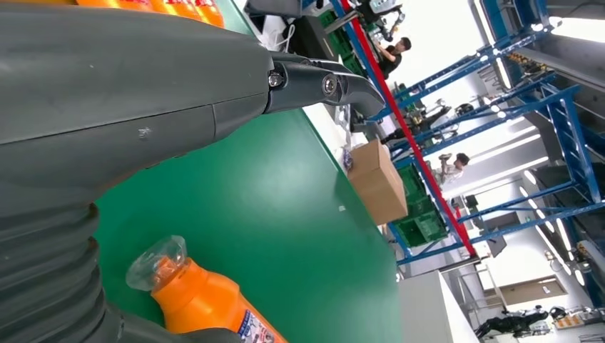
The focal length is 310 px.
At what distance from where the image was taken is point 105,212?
0.301m

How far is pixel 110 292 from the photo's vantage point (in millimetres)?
278
